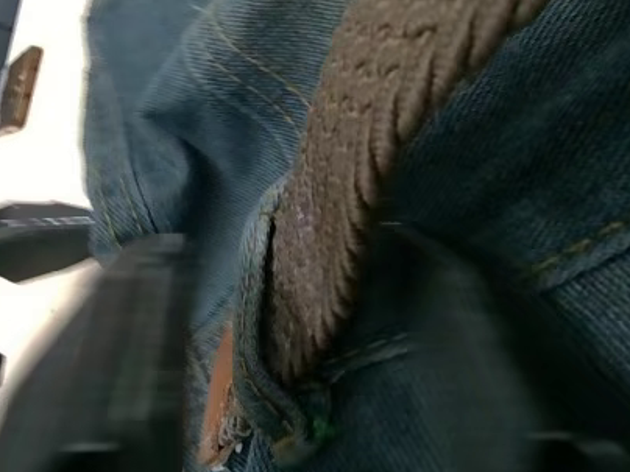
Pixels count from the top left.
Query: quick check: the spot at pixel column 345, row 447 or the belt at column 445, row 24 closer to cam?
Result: The belt at column 445, row 24
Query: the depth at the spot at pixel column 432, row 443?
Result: 90 millimeters
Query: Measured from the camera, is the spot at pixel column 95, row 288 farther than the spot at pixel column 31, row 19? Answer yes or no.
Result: No
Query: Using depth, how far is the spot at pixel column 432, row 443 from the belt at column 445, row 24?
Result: 57 millimeters
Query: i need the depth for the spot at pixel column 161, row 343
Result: 69 millimeters
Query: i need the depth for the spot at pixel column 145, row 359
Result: 67 millimeters
